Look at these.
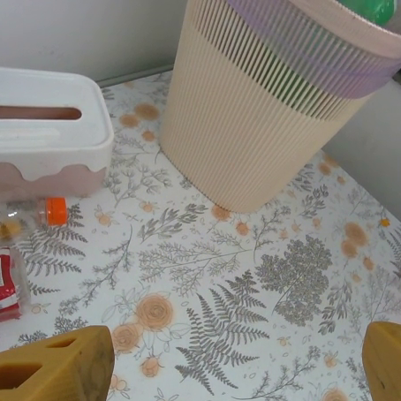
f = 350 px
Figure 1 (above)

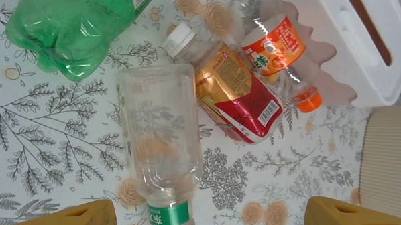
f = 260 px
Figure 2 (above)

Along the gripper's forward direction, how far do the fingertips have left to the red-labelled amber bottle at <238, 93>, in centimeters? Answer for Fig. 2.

15.2 centimeters.

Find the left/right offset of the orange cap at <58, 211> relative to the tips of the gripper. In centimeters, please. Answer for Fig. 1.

Left: 18.6 centimeters.

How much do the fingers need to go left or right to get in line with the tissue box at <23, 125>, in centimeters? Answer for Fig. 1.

Left: 21.8 centimeters.

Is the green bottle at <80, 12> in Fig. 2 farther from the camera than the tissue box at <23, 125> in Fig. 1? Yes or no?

No.

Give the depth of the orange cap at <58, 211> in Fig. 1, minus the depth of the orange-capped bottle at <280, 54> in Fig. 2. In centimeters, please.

9.1 centimeters.

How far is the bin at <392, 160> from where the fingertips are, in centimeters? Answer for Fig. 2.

40.8 centimeters.

